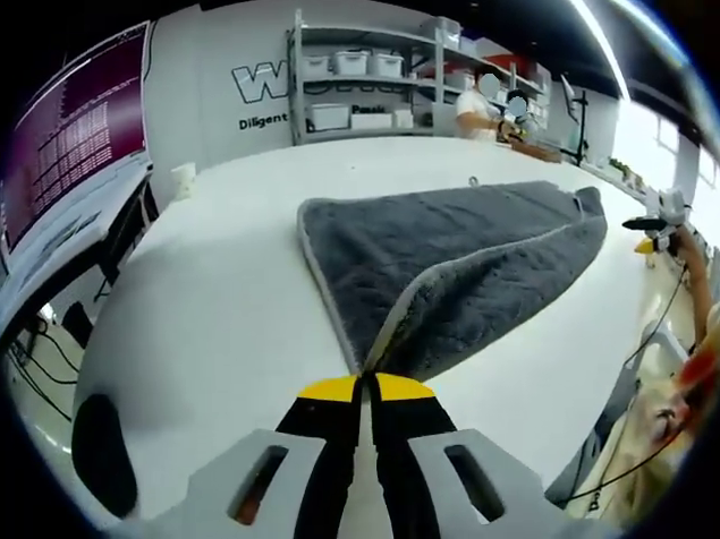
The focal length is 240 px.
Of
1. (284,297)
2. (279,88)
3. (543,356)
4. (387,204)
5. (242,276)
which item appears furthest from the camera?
(279,88)

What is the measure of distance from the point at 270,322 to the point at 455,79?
11.078 ft

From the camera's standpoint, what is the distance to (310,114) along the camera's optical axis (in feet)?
6.518

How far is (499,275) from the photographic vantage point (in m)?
0.193

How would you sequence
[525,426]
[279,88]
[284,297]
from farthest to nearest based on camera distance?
[279,88] → [284,297] → [525,426]

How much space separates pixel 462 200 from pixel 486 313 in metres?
0.239

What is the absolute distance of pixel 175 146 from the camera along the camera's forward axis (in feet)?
5.346

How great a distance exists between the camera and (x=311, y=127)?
2060 mm

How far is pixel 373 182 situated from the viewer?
0.435 m

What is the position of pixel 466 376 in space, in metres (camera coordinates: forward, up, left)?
(0.133, -0.069, -0.068)

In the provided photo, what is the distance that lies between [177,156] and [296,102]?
137.4 cm

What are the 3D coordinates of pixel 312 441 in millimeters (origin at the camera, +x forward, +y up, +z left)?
(61, -54, 15)

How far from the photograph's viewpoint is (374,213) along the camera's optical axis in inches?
11.80

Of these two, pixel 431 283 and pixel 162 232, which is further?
pixel 162 232

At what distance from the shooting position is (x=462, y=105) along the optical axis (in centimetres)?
127.1

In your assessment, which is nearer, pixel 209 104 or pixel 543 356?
pixel 543 356

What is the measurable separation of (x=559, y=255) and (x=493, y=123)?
1.473 meters

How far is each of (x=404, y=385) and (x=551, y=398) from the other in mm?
117

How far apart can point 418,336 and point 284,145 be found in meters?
2.722

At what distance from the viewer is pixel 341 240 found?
0.811 ft

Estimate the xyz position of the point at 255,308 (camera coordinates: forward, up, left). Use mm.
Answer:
(189, -33, 88)

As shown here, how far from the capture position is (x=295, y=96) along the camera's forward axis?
79.30 inches
